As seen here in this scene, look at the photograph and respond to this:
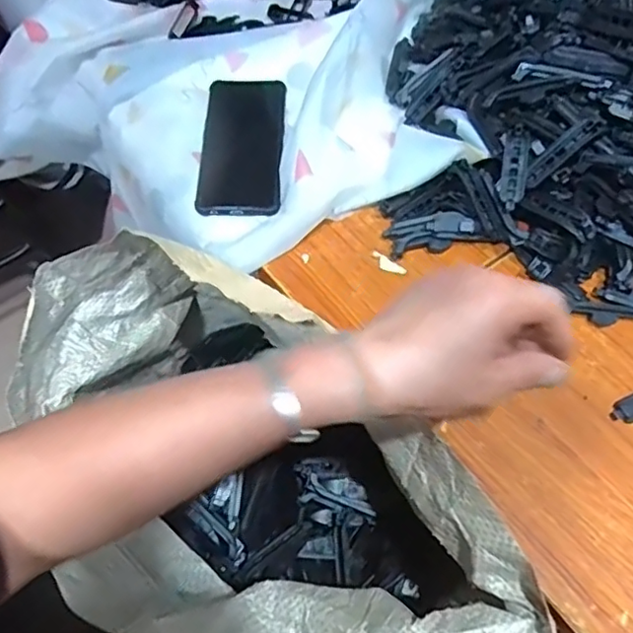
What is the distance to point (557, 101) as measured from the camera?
1.511 feet

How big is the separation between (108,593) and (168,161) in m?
0.373

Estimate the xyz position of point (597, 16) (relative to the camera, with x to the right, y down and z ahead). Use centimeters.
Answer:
(22.4, -24.0, 46.5)

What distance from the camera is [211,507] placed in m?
0.478

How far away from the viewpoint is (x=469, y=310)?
0.944 ft

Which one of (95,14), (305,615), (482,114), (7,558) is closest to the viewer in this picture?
(7,558)

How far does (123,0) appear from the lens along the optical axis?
2.201 ft

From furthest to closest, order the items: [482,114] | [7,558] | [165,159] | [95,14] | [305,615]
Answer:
[95,14] > [165,159] > [482,114] > [305,615] > [7,558]

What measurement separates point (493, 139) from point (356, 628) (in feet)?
1.271

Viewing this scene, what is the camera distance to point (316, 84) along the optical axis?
0.512 metres

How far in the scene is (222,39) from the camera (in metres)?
0.617

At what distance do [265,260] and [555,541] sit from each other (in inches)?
12.02

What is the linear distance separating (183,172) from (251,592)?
1.200 feet

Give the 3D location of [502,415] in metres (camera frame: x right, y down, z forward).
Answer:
(0.136, 0.072, 0.414)

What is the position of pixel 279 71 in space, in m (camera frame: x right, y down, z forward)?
(-0.037, -0.245, 0.584)

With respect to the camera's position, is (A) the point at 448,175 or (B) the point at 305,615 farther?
(A) the point at 448,175

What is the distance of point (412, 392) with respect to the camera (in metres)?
0.286

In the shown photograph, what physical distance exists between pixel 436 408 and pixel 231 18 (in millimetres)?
540

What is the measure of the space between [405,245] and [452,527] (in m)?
0.231

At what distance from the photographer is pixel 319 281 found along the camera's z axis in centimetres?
48.9

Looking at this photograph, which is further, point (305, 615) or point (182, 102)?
point (182, 102)

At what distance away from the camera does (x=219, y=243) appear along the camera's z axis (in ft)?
1.646

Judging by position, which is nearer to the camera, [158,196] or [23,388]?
[23,388]
